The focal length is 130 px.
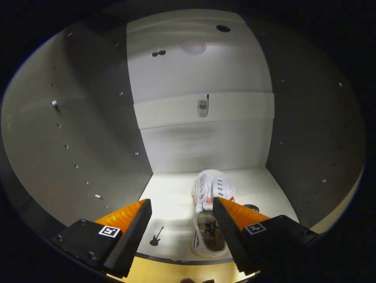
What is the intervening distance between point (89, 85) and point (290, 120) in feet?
1.22

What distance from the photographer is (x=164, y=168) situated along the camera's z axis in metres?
0.35

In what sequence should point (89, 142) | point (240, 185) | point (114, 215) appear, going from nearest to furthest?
point (114, 215), point (89, 142), point (240, 185)

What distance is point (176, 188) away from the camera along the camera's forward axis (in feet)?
0.95

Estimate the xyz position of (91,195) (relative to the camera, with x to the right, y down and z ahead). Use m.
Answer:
(-0.134, 0.084, 0.126)

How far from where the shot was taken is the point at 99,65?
147 mm

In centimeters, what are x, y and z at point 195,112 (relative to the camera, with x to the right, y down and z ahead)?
(1.6, -7.4, 27.7)

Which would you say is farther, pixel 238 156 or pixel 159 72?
pixel 238 156

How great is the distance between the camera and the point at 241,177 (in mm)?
297

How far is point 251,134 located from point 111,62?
1.201 ft

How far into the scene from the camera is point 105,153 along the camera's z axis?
17.8 centimetres

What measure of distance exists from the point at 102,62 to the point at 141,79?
110 mm

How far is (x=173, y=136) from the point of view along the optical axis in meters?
0.31

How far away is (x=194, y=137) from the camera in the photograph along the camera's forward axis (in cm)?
30.4

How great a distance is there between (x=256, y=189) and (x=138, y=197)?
0.27 m

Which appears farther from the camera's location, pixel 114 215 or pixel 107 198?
pixel 107 198

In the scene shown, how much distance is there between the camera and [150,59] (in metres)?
0.23
